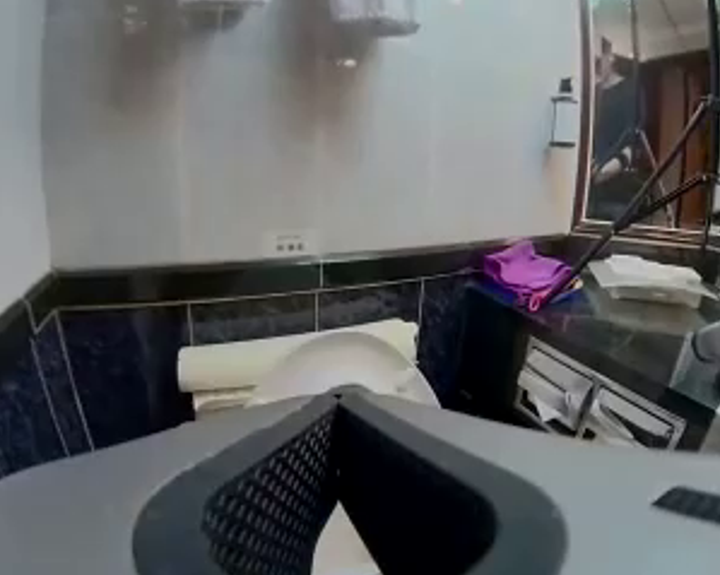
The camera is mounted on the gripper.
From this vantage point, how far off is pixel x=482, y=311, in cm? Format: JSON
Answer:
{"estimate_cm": 79.8}
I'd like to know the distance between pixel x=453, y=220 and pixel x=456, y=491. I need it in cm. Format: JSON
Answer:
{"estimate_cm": 72.1}
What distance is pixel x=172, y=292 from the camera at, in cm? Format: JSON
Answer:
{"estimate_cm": 57.3}
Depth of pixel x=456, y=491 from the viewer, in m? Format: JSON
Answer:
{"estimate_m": 0.073}
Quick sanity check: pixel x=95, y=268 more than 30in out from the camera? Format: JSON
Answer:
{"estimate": false}
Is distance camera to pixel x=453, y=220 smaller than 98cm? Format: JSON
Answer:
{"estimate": true}
